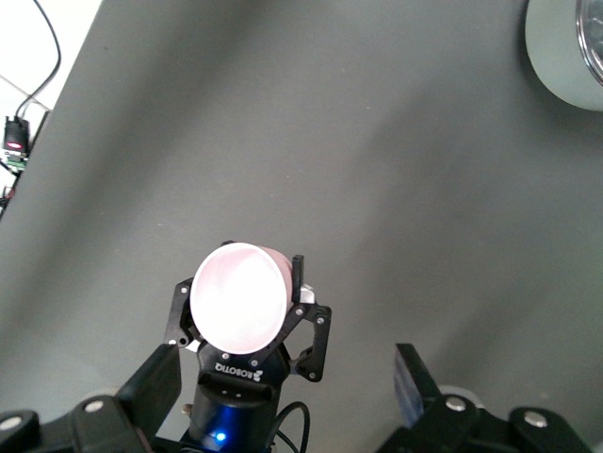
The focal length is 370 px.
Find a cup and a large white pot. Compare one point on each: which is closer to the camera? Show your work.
Cup: pixel (241, 288), depth ≈ 29.7 cm
Large white pot: pixel (563, 28), depth ≈ 40.9 cm
Depths: 29.7 < 40.9
Closer to the camera: cup
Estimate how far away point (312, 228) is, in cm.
62.8
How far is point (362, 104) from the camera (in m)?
0.55
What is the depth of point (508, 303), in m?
0.64
